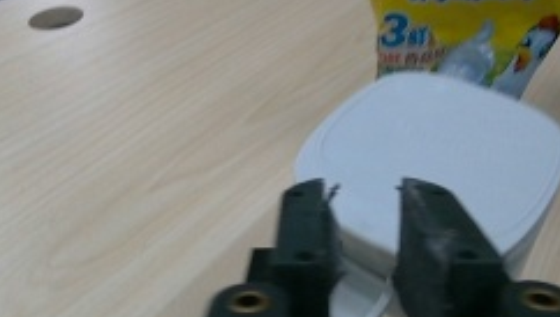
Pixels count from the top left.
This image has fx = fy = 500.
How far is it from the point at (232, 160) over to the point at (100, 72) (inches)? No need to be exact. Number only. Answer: 6
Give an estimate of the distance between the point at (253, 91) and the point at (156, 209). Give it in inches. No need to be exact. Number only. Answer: 5
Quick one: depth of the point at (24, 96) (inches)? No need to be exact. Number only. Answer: 16
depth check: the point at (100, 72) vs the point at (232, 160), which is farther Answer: point at (100, 72)
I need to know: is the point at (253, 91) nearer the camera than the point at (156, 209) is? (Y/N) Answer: N
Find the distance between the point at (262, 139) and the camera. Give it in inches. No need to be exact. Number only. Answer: 14
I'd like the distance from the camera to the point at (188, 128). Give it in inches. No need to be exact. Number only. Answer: 14
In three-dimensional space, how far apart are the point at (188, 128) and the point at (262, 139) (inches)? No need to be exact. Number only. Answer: 2
